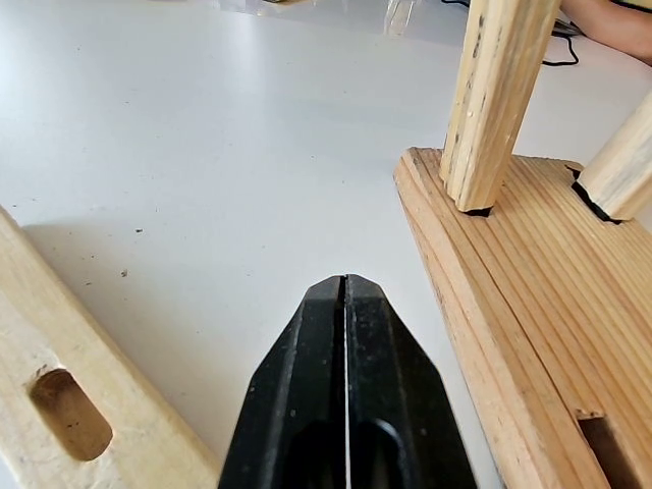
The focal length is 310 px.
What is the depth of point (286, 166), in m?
0.207
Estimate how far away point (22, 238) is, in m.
0.120
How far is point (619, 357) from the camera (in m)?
0.122
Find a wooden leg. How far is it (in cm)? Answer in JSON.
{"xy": [507, 31], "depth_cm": 11.0}
